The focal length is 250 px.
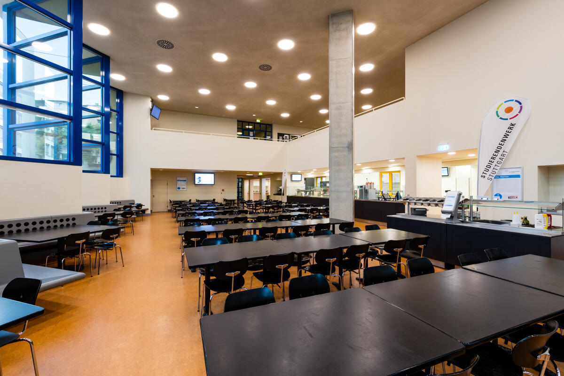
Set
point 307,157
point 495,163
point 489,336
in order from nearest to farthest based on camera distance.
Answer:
1. point 489,336
2. point 495,163
3. point 307,157

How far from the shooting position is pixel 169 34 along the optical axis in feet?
23.7

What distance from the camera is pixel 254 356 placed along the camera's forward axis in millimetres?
1135

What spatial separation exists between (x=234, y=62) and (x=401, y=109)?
5940mm

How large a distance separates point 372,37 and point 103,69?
915cm

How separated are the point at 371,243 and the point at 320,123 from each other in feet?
50.9

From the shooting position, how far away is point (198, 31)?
7098mm

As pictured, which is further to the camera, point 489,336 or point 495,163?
point 495,163

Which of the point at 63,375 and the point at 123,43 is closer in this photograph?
the point at 63,375

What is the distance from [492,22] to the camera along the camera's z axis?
5605 mm

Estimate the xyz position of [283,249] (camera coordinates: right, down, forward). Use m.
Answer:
(0.02, 0.78, 3.14)

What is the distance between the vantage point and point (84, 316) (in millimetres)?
2918

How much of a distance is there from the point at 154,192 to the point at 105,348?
1367 centimetres

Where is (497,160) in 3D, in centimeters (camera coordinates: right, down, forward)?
(471, -59, 539)

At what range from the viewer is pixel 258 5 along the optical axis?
237 inches

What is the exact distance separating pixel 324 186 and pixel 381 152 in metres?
5.26

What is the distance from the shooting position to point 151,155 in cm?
1221

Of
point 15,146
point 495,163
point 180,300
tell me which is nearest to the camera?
point 180,300

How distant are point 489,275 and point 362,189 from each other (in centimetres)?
837

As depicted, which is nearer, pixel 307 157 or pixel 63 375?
pixel 63 375

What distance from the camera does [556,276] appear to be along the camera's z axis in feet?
7.10

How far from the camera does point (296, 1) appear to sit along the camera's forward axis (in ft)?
19.3

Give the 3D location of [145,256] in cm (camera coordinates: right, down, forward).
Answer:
(-295, 149, 532)
